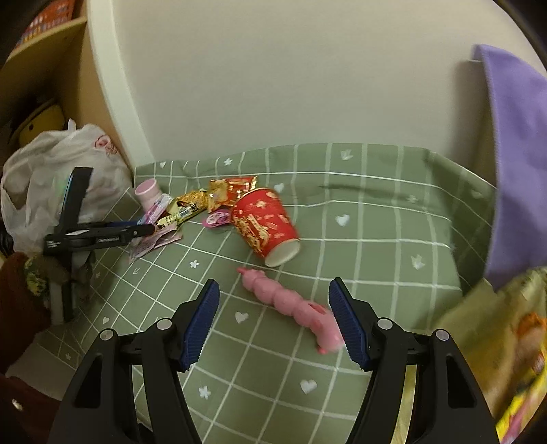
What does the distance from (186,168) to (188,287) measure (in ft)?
0.81

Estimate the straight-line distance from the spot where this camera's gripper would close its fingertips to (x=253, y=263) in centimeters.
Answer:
15.2

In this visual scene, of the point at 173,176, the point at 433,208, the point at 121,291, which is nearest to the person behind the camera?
the point at 433,208

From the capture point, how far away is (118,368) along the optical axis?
0.157ft

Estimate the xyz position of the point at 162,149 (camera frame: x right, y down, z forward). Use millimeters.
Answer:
(-242, -176, 397)

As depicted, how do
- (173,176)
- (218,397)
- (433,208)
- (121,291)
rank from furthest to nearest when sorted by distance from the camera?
(173,176) → (121,291) → (433,208) → (218,397)

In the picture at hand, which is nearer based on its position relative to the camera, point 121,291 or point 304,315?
point 304,315

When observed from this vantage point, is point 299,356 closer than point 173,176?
Yes

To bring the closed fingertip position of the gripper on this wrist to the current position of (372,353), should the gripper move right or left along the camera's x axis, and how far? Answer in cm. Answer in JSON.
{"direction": "right", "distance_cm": 3.5}

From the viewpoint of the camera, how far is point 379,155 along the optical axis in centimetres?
22.9

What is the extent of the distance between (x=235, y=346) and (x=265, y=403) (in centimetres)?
7.2

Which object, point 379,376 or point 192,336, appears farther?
point 192,336

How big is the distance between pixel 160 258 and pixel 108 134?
1.009ft

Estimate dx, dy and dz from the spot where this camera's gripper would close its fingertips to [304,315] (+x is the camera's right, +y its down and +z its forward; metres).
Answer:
(0.030, 0.048, 0.065)

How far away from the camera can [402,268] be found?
19.6 cm

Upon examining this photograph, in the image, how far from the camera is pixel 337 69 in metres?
0.20

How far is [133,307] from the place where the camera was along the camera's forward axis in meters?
0.24

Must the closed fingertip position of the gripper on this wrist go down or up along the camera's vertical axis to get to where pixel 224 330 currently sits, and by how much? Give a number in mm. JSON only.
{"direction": "down", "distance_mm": 78}

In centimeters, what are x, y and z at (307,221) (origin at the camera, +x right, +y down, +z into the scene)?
(4.6, -1.0, 28.3)

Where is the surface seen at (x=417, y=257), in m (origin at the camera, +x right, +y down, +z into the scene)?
(0.158, 0.031, 0.194)

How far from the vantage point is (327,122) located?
0.831ft

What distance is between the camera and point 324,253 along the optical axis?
255 mm

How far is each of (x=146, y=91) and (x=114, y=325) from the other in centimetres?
42.5

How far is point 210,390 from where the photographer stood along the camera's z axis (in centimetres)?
16.6

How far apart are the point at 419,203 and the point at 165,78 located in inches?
17.85

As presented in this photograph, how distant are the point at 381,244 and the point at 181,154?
0.40 metres

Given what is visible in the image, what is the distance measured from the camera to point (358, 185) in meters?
0.25
